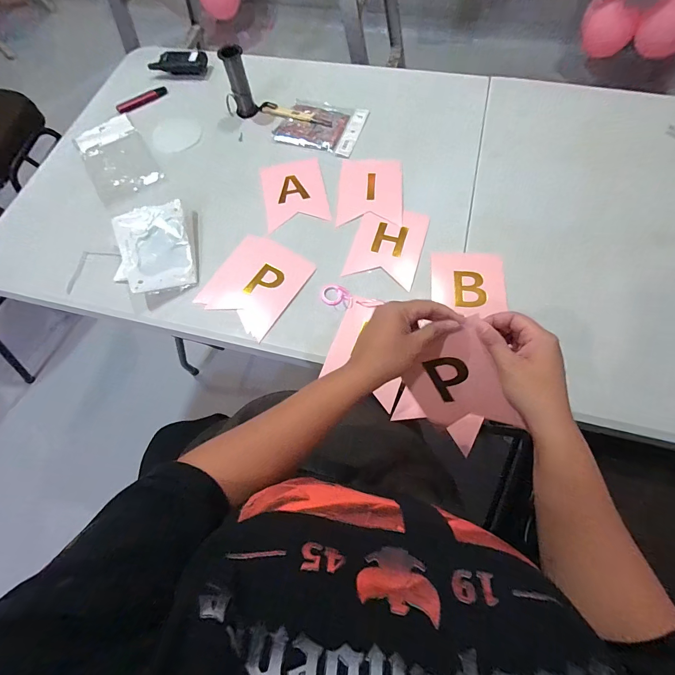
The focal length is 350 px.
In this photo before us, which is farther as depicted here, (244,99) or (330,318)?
(244,99)

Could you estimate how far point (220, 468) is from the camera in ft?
1.019

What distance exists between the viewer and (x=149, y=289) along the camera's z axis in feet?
1.917

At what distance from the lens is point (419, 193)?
664 mm

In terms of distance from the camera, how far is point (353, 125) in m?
0.741

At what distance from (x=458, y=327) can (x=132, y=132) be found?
32.97 inches

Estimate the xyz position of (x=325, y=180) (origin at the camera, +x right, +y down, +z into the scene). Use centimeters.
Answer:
(-2.4, -31.4, 69.5)

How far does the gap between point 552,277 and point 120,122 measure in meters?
0.952

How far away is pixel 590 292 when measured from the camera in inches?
21.96

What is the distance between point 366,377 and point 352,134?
2.000ft

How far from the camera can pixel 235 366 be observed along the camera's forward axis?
1.301 meters

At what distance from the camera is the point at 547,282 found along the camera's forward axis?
0.575m

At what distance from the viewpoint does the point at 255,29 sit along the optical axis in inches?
84.94

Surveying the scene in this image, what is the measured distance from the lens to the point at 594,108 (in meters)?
0.727

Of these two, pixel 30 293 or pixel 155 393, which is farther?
pixel 155 393

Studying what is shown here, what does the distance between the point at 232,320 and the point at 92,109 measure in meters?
0.689

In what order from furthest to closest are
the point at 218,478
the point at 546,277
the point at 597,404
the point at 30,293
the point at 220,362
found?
the point at 220,362
the point at 30,293
the point at 546,277
the point at 597,404
the point at 218,478

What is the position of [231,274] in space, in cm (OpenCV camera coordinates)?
(-18.7, -11.2, 61.6)

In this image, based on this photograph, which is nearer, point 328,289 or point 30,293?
point 328,289

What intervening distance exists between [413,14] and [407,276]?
87.63 inches

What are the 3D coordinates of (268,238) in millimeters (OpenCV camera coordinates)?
(-128, -184, 645)

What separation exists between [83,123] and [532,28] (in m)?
2.227

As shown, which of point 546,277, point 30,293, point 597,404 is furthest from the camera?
point 30,293
